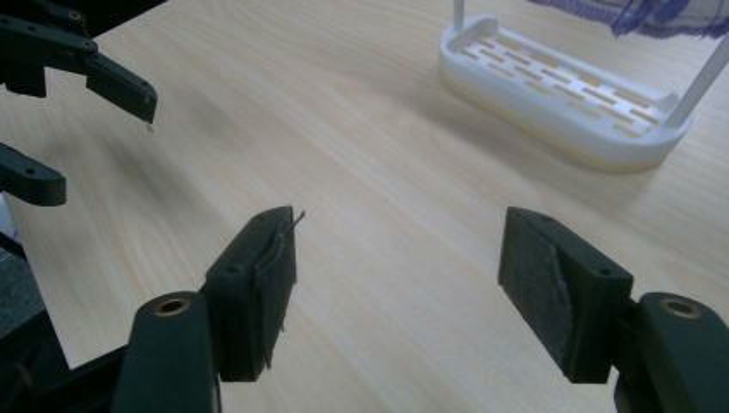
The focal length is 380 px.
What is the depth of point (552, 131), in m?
0.230
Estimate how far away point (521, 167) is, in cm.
23.3
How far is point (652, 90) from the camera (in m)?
0.254
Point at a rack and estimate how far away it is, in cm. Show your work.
Location: (559, 95)
Edge pixels: (439, 72), (692, 106)
Size in the image = √((692 - 439)² + (106 - 72)²) = 255 px
Actual size ≈ 15.0 cm
Depth = focal length · actual size / size in the image = 380 · 15.0 / 255 = 22.4 cm
